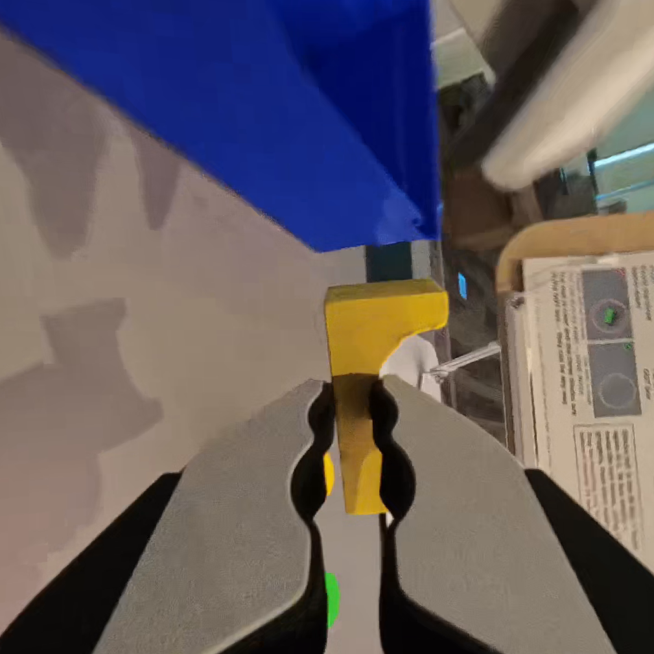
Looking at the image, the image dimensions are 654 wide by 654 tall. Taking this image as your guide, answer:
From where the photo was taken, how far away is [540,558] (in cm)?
7.1

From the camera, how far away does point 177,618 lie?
65mm

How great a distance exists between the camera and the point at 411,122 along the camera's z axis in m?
0.438

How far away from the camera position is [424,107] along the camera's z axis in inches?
17.17

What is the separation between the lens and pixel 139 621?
6.5 centimetres

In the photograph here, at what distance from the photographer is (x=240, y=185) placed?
0.354 meters

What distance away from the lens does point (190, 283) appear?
31.7 cm

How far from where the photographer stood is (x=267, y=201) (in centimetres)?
37.2
